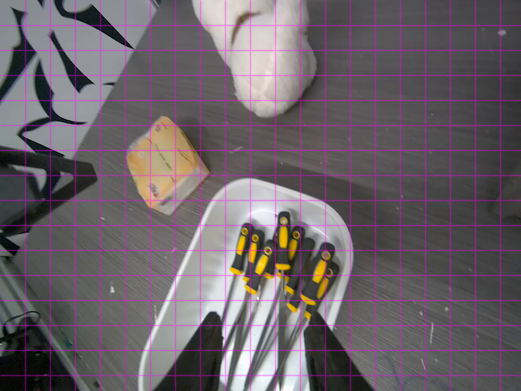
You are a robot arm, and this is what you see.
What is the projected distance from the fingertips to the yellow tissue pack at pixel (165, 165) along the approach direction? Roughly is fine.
10 inches

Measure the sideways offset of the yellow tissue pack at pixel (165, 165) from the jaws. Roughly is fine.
left by 6 inches

